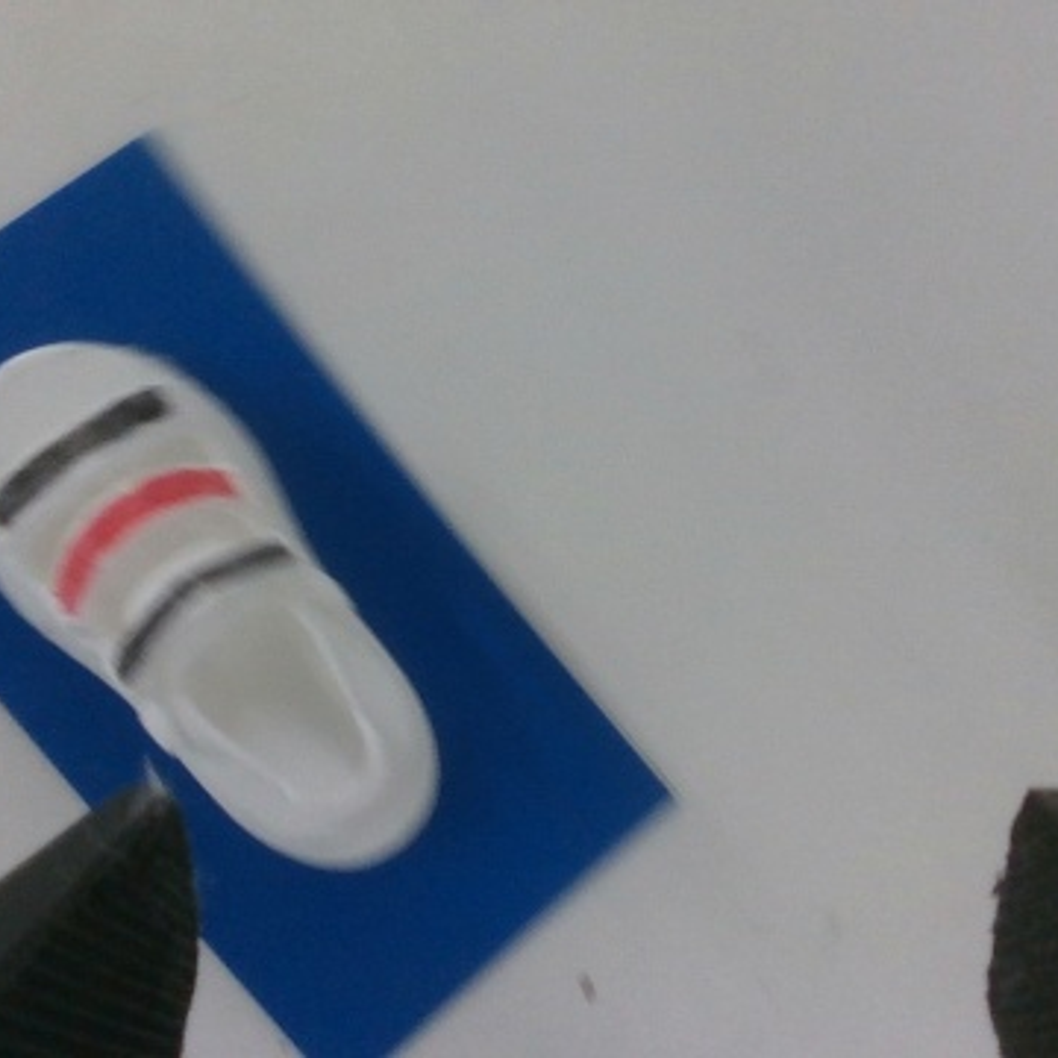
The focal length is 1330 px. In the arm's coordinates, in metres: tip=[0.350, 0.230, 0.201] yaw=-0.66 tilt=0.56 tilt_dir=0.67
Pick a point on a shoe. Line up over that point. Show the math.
Shoe: pixel (136, 542)
Going straight down, the gripper lands at: (434, 815)
Error right in the image ≈ -0.062 m
Error up in the image ≈ 0.053 m
Image right, in the arm's axes = (cos(yaw), sin(yaw)) = (cos(-0.66), sin(-0.66)) = (0.790, -0.613)
Image up, in the arm's axes = (-sin(yaw), cos(yaw)) = (0.613, 0.790)
Move = error right × image right + error up × image up = -0.062 × (0.790, -0.613) + 0.053 × (0.613, 0.790) = (-0.016, 0.080) m
Goal = tip + move = (0.350, 0.230) + (-0.016, 0.080) = (0.334, 0.310) m
Length of the move = √((-0.016)² + 0.080²) = 0.082 m
Lined up before the move (within 0.02 m)? 0.082 ≥ 0.02, so no
